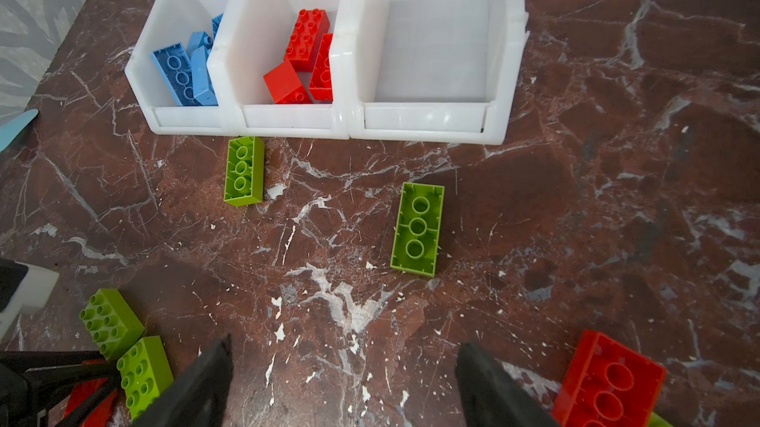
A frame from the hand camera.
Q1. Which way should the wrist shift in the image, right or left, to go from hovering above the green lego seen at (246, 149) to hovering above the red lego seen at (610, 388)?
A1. right

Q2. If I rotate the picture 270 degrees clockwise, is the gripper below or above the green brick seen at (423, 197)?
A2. below

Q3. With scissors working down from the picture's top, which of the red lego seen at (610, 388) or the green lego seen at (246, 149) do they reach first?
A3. the green lego

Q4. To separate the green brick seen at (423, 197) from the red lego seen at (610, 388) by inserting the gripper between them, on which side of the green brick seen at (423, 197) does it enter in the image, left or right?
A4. right

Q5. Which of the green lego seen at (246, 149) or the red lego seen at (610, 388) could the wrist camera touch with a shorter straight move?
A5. the red lego

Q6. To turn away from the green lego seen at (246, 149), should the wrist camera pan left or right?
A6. right

